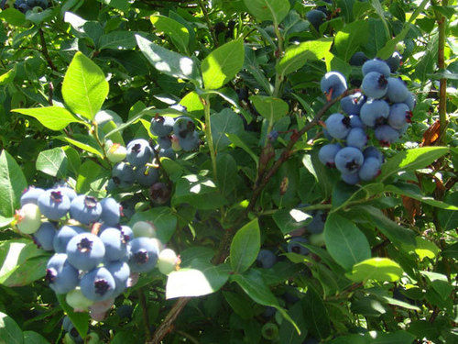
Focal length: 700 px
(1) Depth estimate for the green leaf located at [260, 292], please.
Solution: About 11.3 in
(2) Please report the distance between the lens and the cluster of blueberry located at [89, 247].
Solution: About 10.4 in
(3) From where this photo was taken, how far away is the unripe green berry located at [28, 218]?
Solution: About 10.9 in
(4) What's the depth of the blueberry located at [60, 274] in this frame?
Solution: About 10.6 in
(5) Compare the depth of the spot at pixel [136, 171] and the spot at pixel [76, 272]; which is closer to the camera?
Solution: The spot at pixel [76, 272]
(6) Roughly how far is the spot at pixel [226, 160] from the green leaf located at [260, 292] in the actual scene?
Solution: About 2.9 in
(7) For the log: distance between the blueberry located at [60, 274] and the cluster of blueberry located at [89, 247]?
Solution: About 0.7 in
